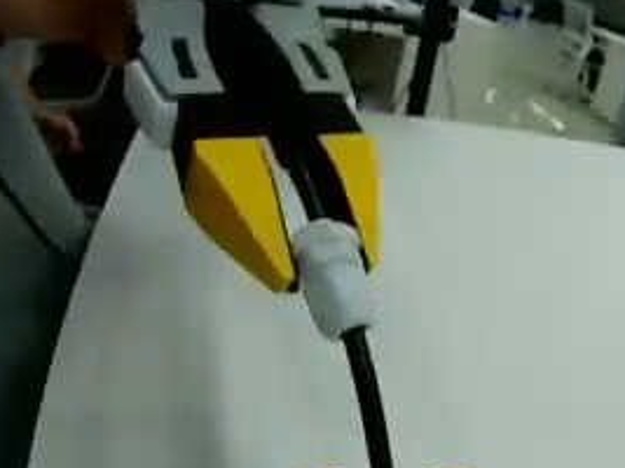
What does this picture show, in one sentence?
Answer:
Yellow gripper jaws are at a pale, rounded fitting on a black cable over a white tabletop.
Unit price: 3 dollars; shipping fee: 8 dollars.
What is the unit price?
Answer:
The unit price is 3 dollars.
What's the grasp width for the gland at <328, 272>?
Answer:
About 1.8 cm across.
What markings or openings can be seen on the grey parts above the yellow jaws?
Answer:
Dark, narrow slots
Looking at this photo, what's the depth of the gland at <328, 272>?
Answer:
Close to 13.3 cm.
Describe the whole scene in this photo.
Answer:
A gripper with yellow and black jaws is above a white table, next to a pale fitting with a black cable running through it. A hand or arm can be seen near the left edge. In the blurry background there is a shiny floor and a light-coloured chair.
